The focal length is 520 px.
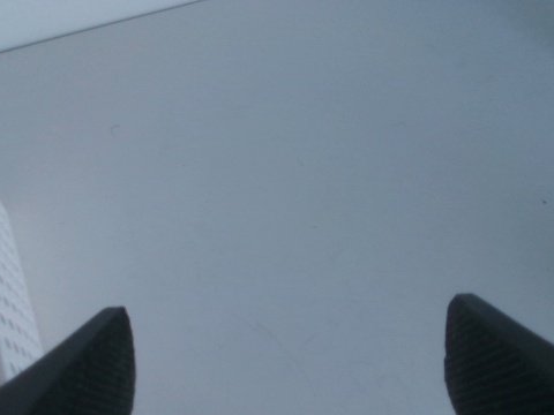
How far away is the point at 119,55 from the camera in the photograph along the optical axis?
20.24 inches

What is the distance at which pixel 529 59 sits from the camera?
563mm

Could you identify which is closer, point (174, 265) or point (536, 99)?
point (174, 265)

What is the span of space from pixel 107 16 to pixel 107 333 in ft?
1.54

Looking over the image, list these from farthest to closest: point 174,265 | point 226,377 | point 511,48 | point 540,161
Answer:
point 511,48 → point 540,161 → point 174,265 → point 226,377

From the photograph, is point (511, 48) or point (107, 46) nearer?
point (107, 46)

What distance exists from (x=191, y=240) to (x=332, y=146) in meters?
0.16

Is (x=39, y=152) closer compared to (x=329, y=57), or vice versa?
(x=39, y=152)

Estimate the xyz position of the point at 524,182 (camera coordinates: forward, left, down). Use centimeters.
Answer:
(49.7, -23.6, -2.4)

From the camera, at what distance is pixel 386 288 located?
1.446 ft

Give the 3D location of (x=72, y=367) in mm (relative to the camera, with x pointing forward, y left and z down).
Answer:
(89, 34, 27)

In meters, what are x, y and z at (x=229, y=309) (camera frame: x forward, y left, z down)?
(0.421, 0.039, 0.082)

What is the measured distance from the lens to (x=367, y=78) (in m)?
0.53

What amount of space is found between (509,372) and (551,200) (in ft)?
1.50

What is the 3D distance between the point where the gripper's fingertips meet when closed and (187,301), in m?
0.32

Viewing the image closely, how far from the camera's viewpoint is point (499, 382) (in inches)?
3.72

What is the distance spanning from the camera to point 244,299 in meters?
0.43

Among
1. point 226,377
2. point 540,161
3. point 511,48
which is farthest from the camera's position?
point 511,48

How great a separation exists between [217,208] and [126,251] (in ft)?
0.28

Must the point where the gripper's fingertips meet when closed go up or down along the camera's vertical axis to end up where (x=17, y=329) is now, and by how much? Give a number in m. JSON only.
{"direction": "down", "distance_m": 0.048}

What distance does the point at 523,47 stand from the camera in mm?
568

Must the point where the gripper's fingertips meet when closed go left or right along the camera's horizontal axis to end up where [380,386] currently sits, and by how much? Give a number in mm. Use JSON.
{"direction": "right", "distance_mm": 76}

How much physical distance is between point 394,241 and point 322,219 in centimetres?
6.6

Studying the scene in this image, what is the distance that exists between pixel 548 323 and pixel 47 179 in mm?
444

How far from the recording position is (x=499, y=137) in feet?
1.69

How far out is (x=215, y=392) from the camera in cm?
39.4

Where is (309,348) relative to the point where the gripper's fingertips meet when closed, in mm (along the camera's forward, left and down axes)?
(295, -21, 83)
